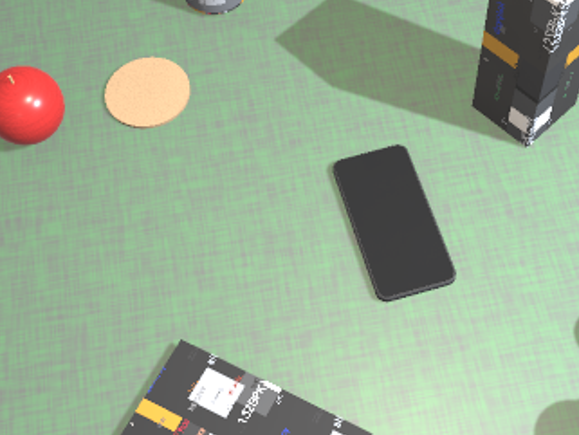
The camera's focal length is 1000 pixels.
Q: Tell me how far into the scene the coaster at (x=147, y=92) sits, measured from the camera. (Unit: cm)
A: Approx. 102.8 cm
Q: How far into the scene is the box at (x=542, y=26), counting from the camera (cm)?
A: Approx. 83.3 cm
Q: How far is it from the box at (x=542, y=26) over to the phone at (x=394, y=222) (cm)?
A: Approx. 21.9 cm
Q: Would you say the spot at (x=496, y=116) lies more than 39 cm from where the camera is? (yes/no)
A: Yes
